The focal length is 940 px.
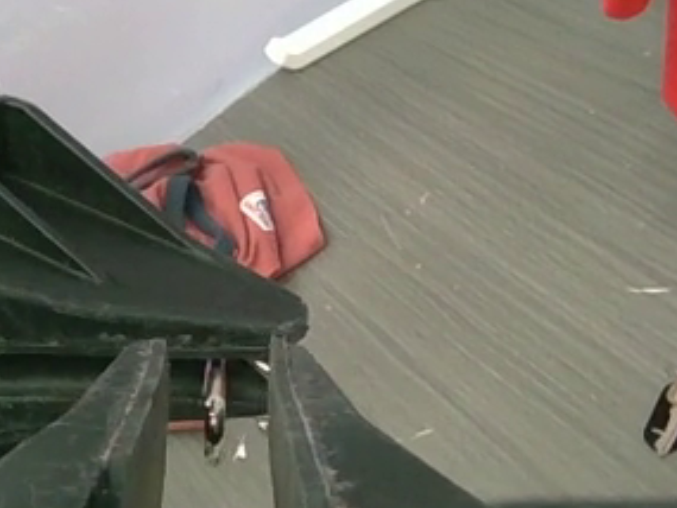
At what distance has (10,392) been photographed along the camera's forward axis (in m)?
0.154

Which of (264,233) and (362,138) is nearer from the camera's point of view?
(264,233)

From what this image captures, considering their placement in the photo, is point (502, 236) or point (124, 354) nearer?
point (124, 354)

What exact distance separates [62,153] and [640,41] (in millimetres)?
677

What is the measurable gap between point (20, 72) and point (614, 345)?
1.796 ft

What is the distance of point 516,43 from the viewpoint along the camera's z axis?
820 millimetres

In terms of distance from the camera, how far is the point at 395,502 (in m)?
0.084

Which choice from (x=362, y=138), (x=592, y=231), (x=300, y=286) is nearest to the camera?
(x=592, y=231)

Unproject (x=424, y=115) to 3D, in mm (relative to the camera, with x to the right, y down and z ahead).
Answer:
(70, -117, 800)

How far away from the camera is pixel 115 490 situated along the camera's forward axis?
97mm

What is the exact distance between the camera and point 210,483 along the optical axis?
0.633 meters

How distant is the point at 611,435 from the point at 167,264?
1.510 ft

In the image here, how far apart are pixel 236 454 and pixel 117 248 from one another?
0.489m

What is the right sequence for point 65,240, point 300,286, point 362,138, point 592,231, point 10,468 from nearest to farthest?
point 10,468 < point 65,240 < point 592,231 < point 300,286 < point 362,138

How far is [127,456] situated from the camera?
10.3 cm

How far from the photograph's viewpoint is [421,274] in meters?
0.695

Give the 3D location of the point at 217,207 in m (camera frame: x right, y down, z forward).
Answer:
(-0.097, -0.037, 0.734)

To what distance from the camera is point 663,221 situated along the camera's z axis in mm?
662

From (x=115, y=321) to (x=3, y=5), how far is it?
70.4cm

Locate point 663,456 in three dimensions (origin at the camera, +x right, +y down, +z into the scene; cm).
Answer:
(18.5, 11.7, 56.0)

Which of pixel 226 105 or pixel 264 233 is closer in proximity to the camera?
pixel 264 233

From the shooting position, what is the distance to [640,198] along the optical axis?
0.680 m
